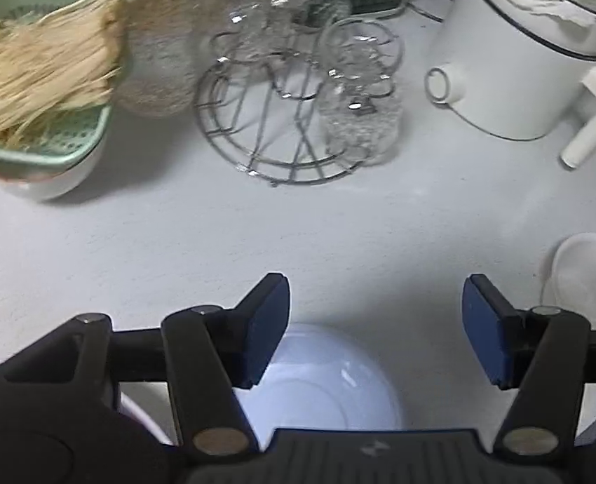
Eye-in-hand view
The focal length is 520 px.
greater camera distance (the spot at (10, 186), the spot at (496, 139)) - the spot at (496, 139)
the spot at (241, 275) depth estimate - 38 centimeters
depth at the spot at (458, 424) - 35 centimeters
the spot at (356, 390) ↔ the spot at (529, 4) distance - 33 centimeters
